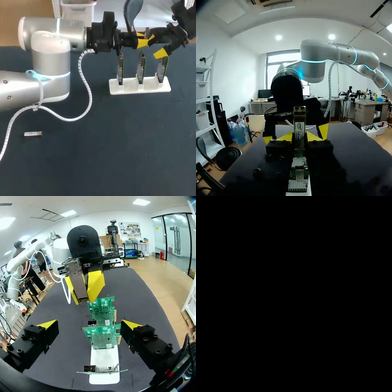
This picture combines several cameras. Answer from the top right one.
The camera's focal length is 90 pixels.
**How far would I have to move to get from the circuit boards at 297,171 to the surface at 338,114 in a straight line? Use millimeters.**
2985

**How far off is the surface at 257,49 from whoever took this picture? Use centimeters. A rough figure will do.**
262

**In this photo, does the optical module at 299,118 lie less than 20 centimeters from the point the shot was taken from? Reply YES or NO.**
YES

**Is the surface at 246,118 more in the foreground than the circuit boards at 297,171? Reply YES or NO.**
NO

